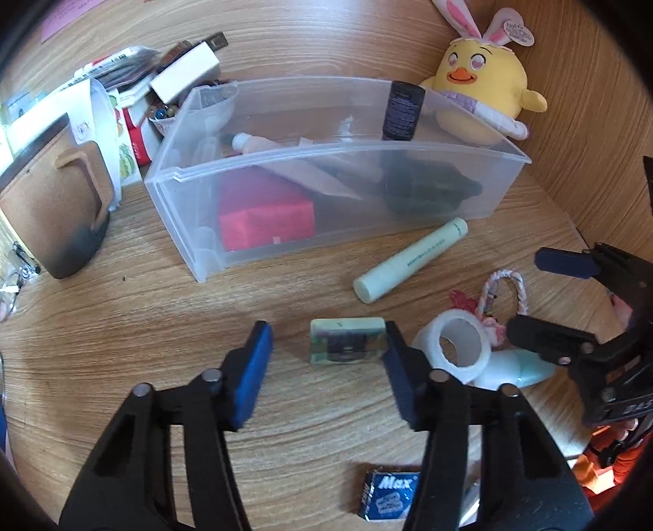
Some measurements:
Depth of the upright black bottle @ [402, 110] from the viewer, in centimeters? 14.7 cm
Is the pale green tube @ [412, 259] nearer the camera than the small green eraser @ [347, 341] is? no
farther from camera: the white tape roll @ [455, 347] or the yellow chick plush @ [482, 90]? the yellow chick plush
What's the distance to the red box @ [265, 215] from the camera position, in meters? 0.121 m
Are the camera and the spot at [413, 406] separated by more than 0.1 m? no
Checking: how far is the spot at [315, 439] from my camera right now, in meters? 0.097 m
